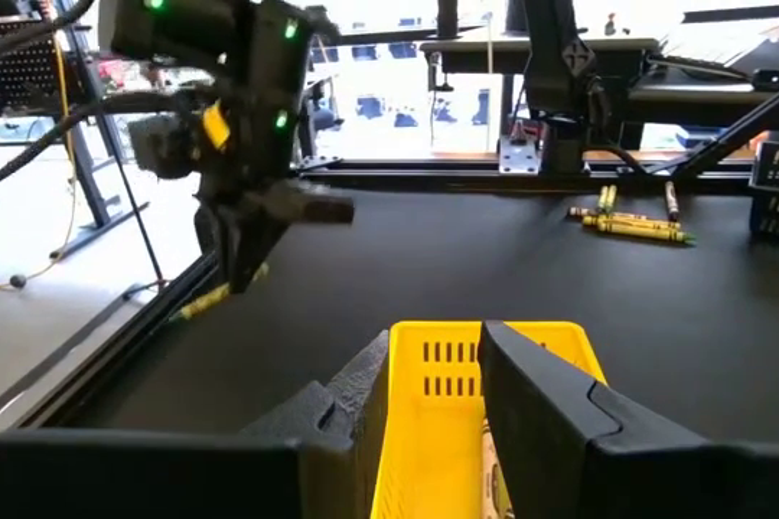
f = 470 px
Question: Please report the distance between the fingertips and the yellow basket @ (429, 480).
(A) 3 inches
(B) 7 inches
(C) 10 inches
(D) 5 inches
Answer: B

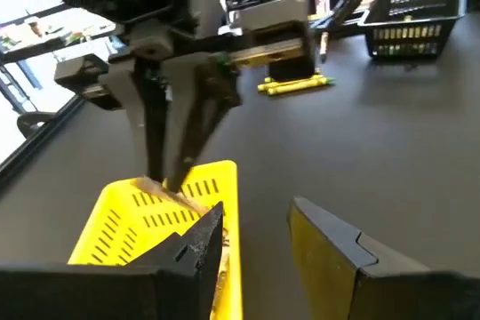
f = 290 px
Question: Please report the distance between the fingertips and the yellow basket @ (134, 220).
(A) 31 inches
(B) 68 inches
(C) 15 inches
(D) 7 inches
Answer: D

